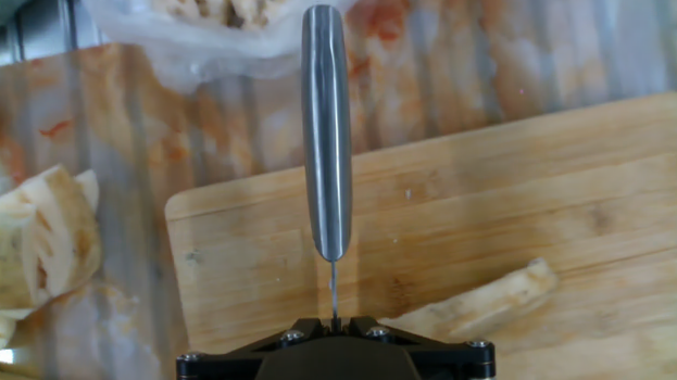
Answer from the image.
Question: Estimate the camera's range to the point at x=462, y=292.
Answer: The camera is 12.0 in from the point at x=462, y=292.

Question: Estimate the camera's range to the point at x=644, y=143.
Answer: The camera is 12.0 in from the point at x=644, y=143.

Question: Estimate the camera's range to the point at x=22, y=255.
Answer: The camera is 10.8 in from the point at x=22, y=255.

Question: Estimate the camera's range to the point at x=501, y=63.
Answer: The camera is 13.0 in from the point at x=501, y=63.

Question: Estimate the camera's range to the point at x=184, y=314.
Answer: The camera is 12.5 in from the point at x=184, y=314.

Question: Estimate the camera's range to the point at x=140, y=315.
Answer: The camera is 13.2 in from the point at x=140, y=315.

